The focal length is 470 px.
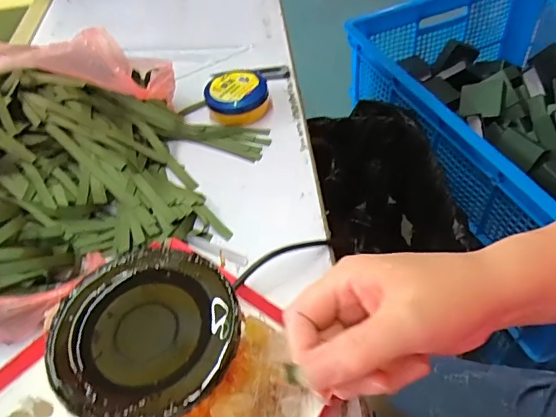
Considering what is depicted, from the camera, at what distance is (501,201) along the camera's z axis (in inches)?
31.73

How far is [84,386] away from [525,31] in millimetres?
1356

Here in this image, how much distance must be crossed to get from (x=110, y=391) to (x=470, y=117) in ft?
3.055

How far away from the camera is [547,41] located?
120.4cm

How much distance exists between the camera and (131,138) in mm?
505

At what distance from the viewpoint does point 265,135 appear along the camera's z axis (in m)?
0.520

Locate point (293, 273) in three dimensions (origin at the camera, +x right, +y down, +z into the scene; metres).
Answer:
(0.013, 0.054, 0.391)

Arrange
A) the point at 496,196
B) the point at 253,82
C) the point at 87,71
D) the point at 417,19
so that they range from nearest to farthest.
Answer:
the point at 87,71 < the point at 253,82 < the point at 496,196 < the point at 417,19

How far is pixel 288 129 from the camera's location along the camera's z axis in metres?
0.525

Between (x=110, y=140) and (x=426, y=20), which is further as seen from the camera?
(x=426, y=20)

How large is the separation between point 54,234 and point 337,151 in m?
0.688

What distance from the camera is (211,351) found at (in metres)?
0.275

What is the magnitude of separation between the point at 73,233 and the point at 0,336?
0.109 metres

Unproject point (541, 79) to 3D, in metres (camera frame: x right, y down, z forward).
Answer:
(0.650, -0.318, 1.156)

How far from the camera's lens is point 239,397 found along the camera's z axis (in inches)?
10.85

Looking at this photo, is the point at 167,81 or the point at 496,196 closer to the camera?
the point at 167,81

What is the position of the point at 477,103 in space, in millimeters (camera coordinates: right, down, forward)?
(449, -237, 1053)

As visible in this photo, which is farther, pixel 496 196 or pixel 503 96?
pixel 503 96

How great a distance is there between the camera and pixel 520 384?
45.4 cm

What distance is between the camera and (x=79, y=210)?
0.454 meters

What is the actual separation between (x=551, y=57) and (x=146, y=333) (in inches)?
50.12

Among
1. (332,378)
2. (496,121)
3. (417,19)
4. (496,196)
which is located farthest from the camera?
(417,19)

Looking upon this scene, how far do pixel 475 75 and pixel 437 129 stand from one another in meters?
0.404
